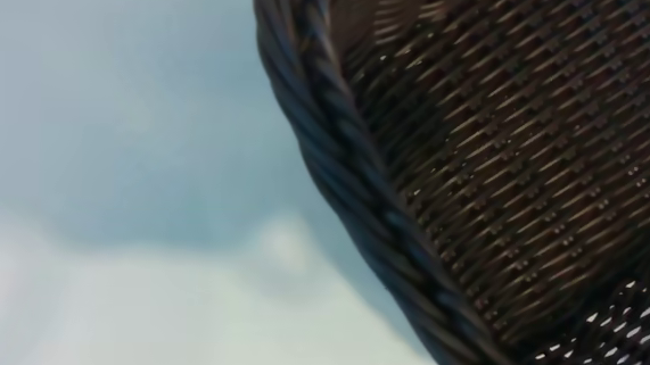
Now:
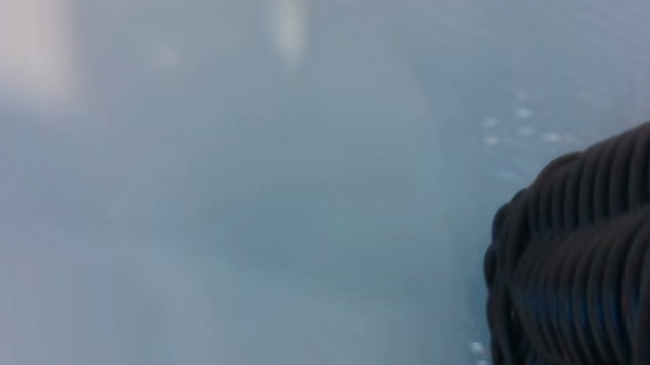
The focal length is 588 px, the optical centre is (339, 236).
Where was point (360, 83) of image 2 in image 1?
out of view
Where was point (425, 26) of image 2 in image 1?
out of view
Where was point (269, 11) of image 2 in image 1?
out of view
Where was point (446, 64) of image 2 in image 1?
out of view
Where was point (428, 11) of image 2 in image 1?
out of view
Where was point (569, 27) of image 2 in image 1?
out of view
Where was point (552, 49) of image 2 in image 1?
out of view
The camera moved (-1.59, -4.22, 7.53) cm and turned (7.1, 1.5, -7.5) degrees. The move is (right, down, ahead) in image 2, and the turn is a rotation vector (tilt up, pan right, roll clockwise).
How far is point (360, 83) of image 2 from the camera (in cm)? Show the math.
Same point in image 1: out of view, so can't triangulate
Depth ≈ 18.4 cm
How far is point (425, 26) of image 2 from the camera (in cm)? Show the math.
Same point in image 1: out of view, so can't triangulate
Depth ≈ 19.2 cm
